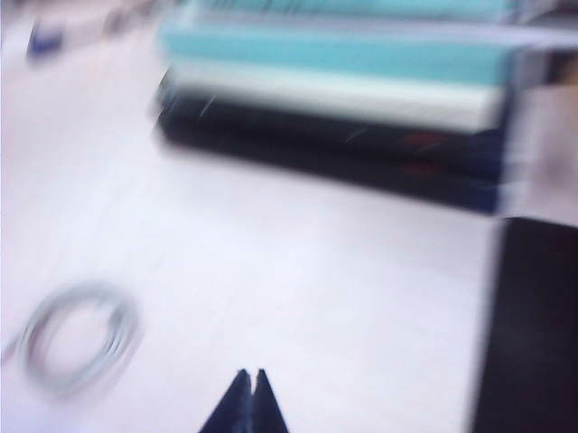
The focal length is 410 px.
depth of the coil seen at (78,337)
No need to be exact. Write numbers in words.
Three hundred one millimetres
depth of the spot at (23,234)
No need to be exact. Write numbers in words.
Three hundred sixty-four millimetres
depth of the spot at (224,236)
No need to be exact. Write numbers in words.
Three hundred twenty-four millimetres
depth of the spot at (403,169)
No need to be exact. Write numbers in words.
Two hundred ninety-five millimetres
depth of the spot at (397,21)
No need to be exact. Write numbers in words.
Two hundred sixty-four millimetres
